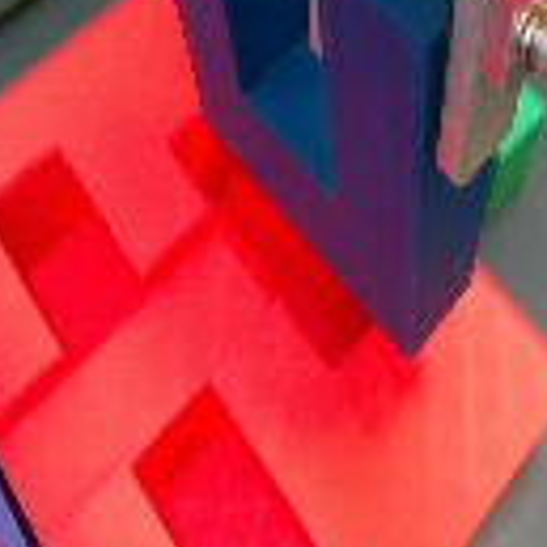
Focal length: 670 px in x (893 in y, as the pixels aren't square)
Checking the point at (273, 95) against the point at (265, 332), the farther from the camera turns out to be the point at (265, 332).
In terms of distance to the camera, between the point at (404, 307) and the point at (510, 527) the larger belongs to the point at (510, 527).
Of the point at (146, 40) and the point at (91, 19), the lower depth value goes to the point at (146, 40).
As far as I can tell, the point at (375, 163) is 0.152 meters from the camera.
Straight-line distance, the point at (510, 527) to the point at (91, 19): 0.297 meters.
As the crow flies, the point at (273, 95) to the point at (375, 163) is 0.060 meters.
